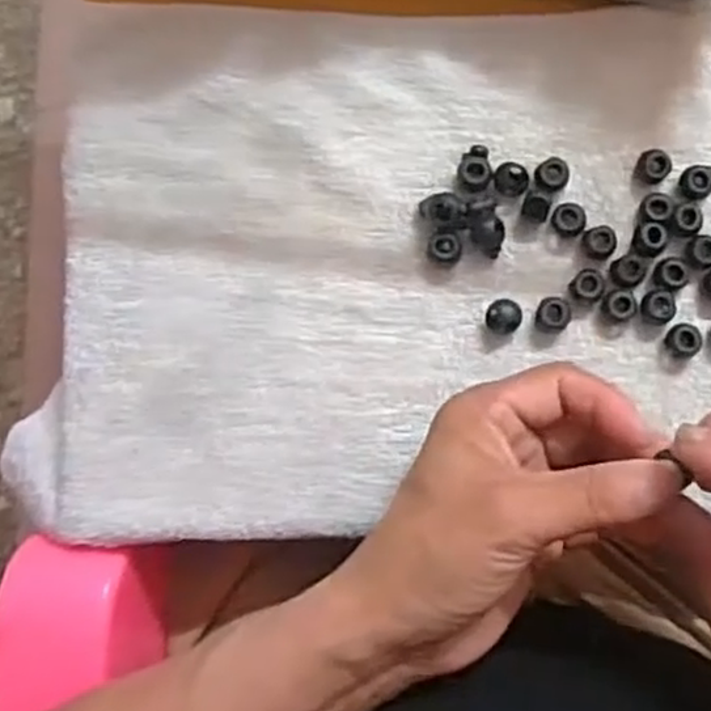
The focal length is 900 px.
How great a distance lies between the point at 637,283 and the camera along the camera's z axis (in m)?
0.38

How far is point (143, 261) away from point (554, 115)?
0.631 ft

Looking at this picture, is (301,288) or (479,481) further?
(301,288)

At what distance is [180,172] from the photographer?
1.341 feet

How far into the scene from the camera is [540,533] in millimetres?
302

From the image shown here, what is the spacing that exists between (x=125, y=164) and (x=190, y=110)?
3.7 cm

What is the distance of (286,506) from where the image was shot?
15.57 inches

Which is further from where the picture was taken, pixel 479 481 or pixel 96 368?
pixel 96 368

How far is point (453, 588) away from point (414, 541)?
2.1cm

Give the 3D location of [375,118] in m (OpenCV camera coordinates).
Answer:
(0.010, -0.106, 0.401)

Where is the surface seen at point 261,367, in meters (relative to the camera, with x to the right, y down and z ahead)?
(-0.039, 0.004, 0.400)

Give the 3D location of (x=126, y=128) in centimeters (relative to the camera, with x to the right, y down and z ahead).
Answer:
(-9.8, -10.0, 41.2)

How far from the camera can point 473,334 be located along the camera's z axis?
1.280ft

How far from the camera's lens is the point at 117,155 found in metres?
0.41

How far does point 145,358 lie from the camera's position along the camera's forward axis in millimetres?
405

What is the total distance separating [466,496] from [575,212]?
142 millimetres

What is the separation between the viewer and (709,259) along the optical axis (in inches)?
14.61

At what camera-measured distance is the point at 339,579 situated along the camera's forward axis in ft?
1.08

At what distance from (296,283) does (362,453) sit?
0.261ft

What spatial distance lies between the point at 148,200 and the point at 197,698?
0.20 meters
